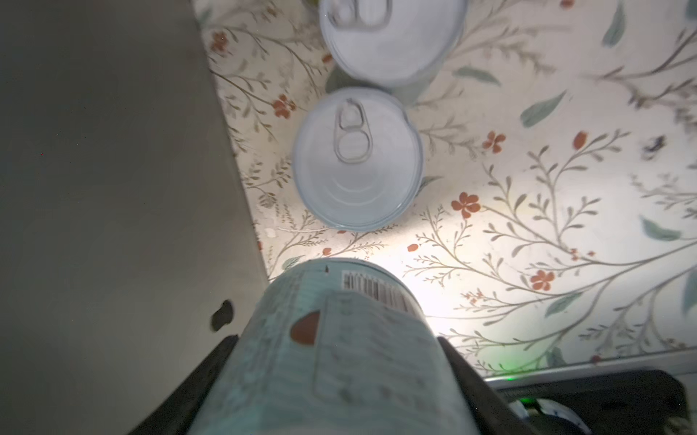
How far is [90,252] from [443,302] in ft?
0.721

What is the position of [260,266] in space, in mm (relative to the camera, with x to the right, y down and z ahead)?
(-67, 46, 218)

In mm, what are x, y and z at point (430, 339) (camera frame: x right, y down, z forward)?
(29, 36, 73)

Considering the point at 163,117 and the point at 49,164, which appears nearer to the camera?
the point at 49,164

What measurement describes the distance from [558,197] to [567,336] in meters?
0.101

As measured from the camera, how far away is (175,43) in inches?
6.70

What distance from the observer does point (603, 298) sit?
18.0cm

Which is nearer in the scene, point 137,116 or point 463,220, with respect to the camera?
point 137,116

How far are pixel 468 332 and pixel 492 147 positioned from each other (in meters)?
0.139

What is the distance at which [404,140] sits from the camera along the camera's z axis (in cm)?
13.3

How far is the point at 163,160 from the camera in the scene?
0.461ft

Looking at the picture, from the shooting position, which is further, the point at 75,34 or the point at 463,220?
the point at 463,220

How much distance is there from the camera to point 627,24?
157 mm

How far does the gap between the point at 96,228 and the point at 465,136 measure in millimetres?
219

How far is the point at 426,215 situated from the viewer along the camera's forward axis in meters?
0.194

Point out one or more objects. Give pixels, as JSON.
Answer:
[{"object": "light-blue can", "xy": [339, 358]}, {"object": "barcode", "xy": [373, 288]}]

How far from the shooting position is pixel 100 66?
0.378 ft

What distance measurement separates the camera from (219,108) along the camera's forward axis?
208mm
